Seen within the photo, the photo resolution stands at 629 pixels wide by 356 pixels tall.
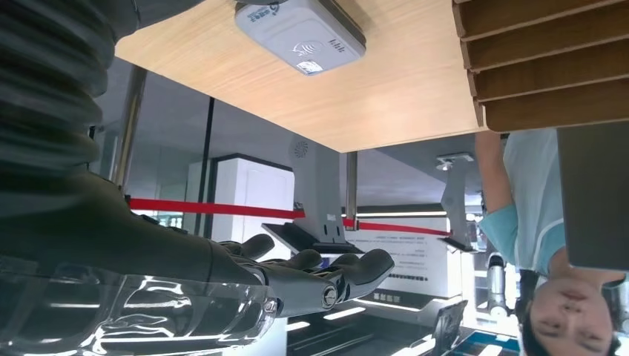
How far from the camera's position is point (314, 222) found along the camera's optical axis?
1.520 meters

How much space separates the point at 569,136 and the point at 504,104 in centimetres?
12.4

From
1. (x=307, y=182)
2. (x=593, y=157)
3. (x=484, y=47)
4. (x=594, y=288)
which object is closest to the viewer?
(x=484, y=47)

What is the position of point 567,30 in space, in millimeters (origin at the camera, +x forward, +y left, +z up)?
(188, -151, 90)

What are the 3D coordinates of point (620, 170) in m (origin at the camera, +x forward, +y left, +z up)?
(0.273, -0.265, 0.011)

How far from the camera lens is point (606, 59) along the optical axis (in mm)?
194

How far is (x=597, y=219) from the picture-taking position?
10.72 inches

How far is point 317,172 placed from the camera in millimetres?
1589

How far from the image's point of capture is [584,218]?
0.914 ft

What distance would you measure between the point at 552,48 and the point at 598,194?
0.166m

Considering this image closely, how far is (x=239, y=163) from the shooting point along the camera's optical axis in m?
3.682

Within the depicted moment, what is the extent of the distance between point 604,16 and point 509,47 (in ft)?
0.151

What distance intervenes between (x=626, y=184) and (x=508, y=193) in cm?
61.4

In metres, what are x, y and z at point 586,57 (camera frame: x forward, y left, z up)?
(0.200, -0.172, 0.079)

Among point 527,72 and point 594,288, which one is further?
point 594,288

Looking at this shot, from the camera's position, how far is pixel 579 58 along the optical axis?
20.1cm

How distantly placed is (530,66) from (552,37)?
26mm

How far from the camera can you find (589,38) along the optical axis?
181 millimetres

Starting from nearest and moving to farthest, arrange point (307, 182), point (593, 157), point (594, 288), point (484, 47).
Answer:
point (484, 47) < point (593, 157) < point (594, 288) < point (307, 182)

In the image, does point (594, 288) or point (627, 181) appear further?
point (594, 288)

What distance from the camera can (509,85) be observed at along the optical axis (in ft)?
0.722

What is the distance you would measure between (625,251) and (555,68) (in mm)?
166

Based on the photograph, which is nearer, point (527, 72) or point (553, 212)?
point (527, 72)
